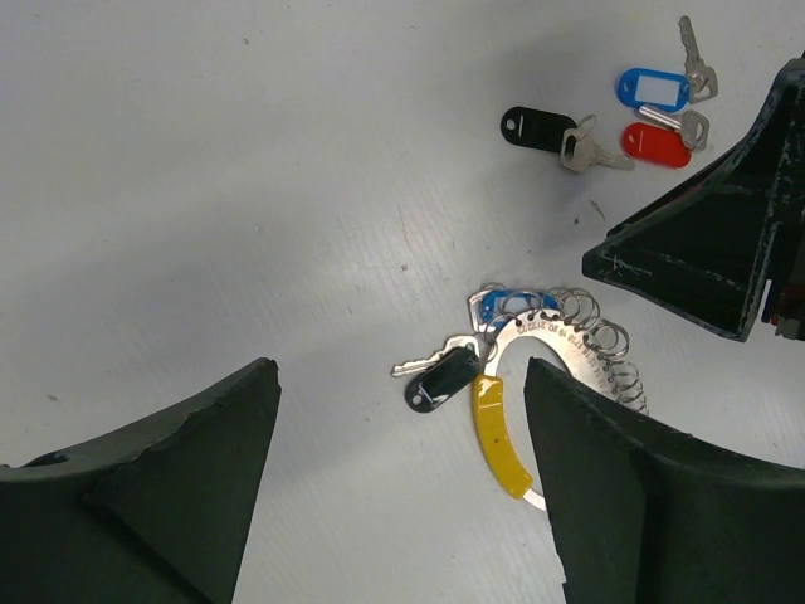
Sharing only one half of the picture, right or left, which half would mostly show the red tag at (649, 144)? Answer: right
Should a planner that only sees the right half of the picture be able to grasp the black tag at (532, 128)? Answer: yes
